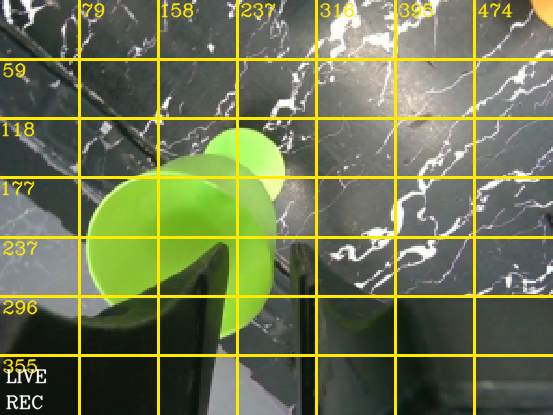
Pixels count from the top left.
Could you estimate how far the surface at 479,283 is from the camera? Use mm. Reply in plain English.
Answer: From the lens, the surface at 479,283 is about 320 mm away.
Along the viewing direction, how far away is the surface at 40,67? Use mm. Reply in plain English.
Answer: From the viewpoint of this photo, the surface at 40,67 is 284 mm away.
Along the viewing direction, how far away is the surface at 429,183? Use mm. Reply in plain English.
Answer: The depth of the surface at 429,183 is 290 mm.
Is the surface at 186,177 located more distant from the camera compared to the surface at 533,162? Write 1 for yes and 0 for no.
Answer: 0
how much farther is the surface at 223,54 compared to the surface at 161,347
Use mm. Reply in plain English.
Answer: Relative to the surface at 161,347, the surface at 223,54 is further back by 215 mm.
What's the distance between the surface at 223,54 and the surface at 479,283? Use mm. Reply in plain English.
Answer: The 3D distance between the surface at 223,54 and the surface at 479,283 comes to 309 mm.
